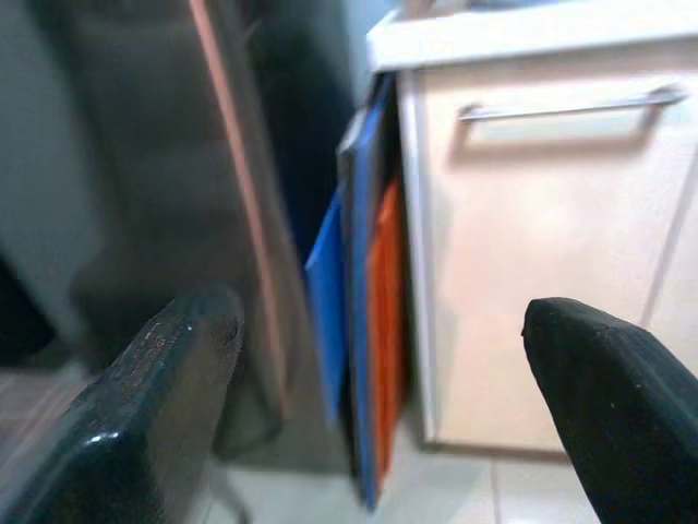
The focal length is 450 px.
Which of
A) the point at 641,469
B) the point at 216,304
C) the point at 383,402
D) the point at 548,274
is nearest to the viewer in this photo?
the point at 641,469

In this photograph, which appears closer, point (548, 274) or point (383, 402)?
point (548, 274)

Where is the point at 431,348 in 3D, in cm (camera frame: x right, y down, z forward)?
(12.5, 14.0, 71.3)

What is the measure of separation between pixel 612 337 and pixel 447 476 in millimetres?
860

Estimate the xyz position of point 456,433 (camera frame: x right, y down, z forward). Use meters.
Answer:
(0.203, 0.339, 0.870)

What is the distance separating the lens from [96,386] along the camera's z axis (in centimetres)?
6.3

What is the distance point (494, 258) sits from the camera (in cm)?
57.7

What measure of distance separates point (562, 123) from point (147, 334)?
19.08 inches

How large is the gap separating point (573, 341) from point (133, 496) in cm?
7.8

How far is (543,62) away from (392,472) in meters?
0.737

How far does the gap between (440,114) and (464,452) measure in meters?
0.663

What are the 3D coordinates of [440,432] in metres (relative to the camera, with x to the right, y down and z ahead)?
(0.172, 0.339, 0.876)

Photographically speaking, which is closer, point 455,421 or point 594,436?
point 594,436

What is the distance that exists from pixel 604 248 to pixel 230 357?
559 mm

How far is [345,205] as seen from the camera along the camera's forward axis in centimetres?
46.5

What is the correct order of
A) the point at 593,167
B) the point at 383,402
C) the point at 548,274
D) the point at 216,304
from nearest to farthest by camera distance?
the point at 216,304, the point at 593,167, the point at 548,274, the point at 383,402

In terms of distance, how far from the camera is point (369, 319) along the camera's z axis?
0.547m

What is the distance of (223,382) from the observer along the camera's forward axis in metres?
0.091

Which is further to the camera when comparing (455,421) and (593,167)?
(455,421)

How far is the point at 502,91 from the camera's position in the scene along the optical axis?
1.465 feet

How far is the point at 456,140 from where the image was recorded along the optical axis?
0.488 m

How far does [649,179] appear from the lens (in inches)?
18.92

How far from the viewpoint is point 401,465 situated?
853 millimetres
